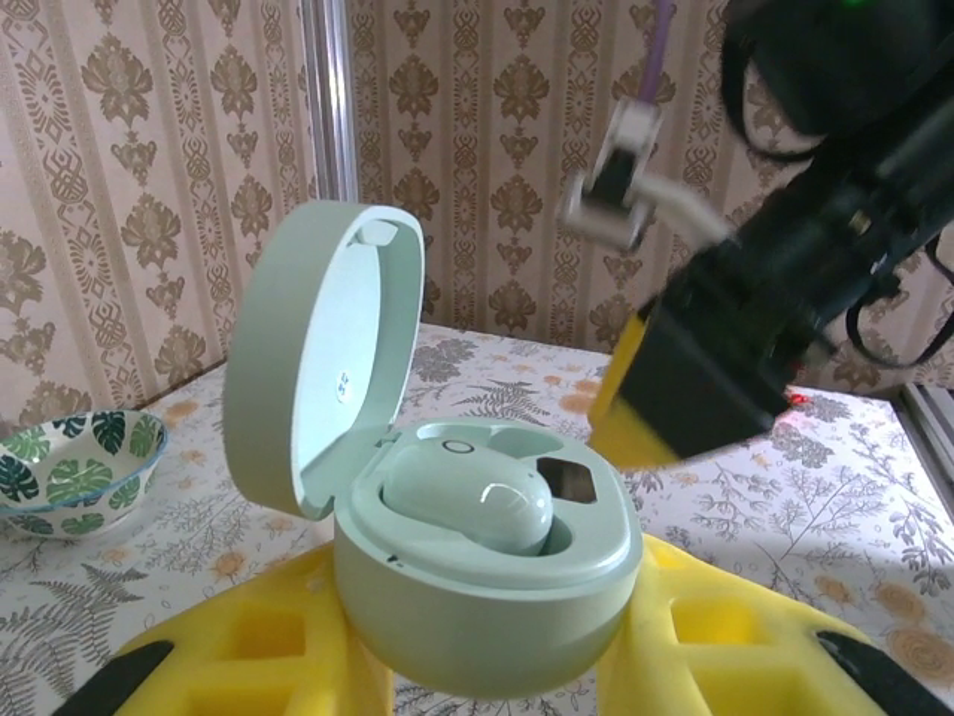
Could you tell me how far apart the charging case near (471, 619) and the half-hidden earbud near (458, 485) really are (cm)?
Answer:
1.6 cm
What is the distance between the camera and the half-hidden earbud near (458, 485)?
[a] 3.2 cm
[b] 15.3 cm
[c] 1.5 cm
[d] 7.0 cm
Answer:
[d]
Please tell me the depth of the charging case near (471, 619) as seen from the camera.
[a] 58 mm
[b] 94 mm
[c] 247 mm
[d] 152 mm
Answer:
[a]
